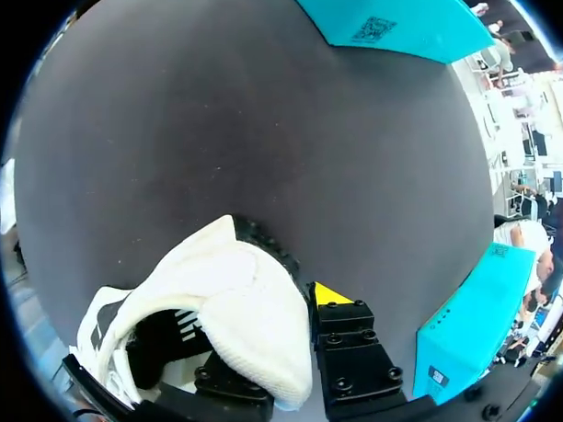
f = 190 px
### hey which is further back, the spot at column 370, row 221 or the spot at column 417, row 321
spot at column 417, row 321

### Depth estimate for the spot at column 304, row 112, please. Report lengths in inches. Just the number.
6.0

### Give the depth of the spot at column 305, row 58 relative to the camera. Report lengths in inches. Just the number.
5.8

